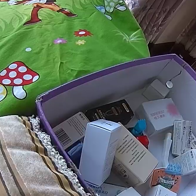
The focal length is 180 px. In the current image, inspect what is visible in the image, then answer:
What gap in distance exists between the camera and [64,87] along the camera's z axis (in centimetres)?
23.8

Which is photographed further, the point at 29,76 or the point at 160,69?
the point at 160,69

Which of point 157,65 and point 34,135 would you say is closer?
point 34,135

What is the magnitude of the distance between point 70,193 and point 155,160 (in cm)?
19.8

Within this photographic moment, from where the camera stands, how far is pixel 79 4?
15.69 inches

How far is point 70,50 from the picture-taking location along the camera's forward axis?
0.296 metres

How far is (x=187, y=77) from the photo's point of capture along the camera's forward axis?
36.1cm

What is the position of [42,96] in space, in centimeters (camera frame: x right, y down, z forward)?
(-6.9, -0.4, 21.8)

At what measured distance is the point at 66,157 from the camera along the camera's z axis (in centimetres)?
18.1

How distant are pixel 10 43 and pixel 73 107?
0.531ft

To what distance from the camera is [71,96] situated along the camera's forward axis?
0.862 feet

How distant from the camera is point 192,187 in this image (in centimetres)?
28.4

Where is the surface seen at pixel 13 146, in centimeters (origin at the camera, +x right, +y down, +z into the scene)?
(-7.0, 3.4, 13.4)

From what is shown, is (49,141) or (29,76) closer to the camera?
(49,141)

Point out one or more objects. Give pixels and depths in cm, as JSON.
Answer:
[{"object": "tall white carton", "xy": [99, 150], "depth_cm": 22.5}]

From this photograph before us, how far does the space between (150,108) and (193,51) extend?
1437mm

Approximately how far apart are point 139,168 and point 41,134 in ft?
0.524

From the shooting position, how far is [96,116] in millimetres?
308
